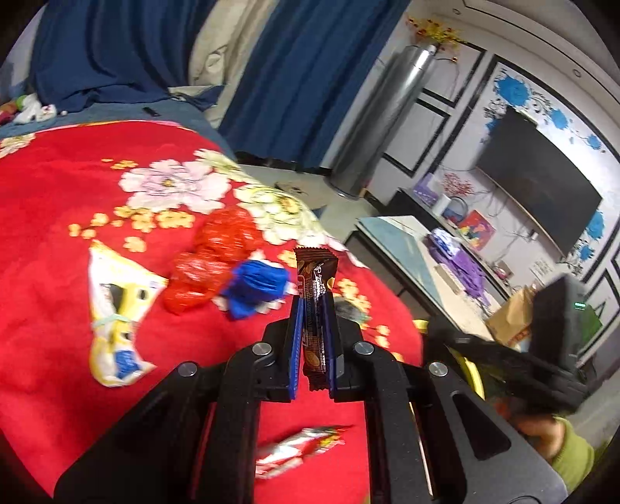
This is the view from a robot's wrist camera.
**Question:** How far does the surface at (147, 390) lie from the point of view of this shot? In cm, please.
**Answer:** 11.2

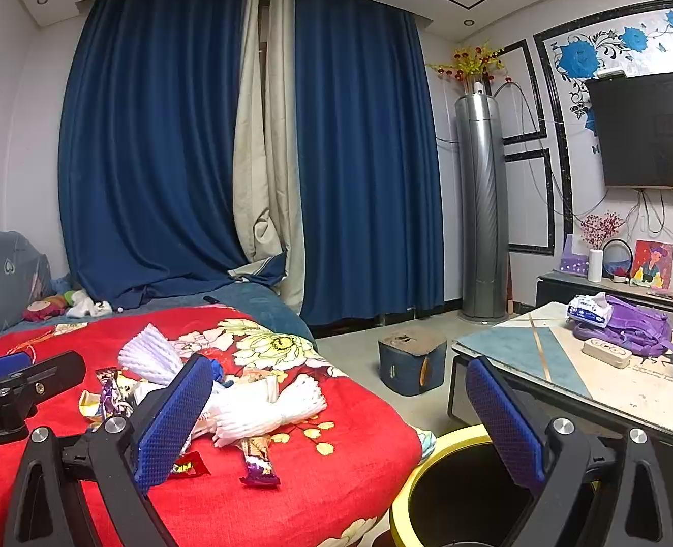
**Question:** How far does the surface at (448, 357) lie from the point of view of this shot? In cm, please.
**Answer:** 164.6

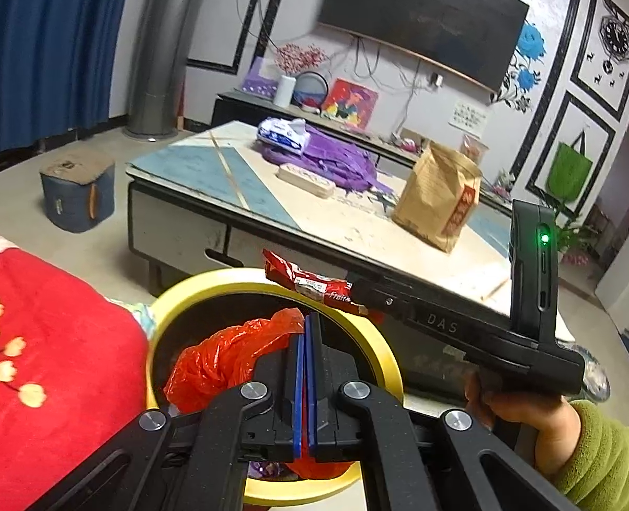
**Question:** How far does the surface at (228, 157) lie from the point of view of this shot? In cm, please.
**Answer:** 91.3

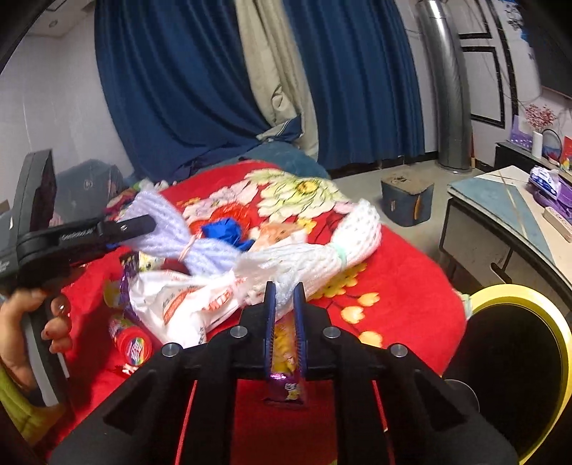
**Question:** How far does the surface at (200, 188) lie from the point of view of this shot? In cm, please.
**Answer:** 54.8

